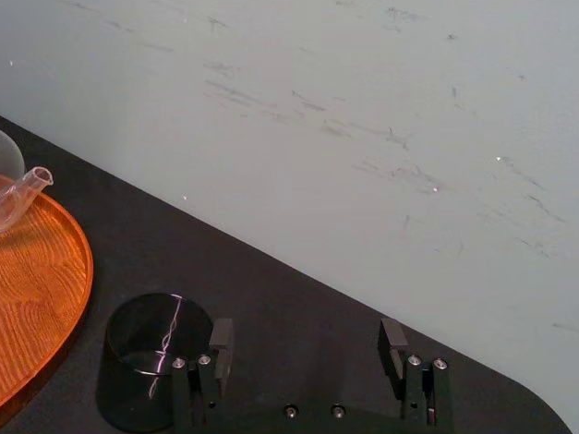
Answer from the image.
The point at (323,394) is at a depth of 0.292 m.
From where the picture was taken, the point at (464,132) is about 0.341 m away.
The point at (36,46) is more remote from the camera than the point at (522,99) by 0.144 m.
